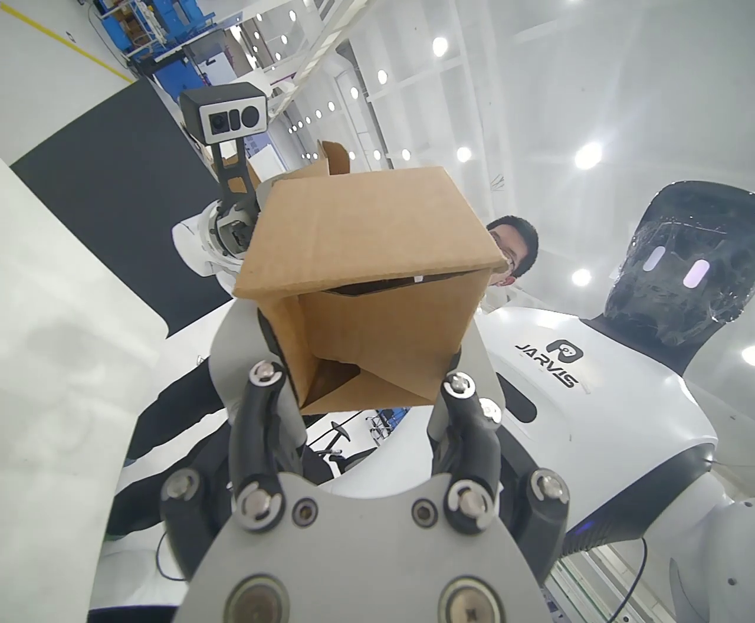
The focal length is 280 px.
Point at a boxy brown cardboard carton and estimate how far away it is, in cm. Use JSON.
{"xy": [337, 253], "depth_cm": 8.4}
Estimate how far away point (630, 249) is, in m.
0.396
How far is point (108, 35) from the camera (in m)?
3.669
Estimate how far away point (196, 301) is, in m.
1.112
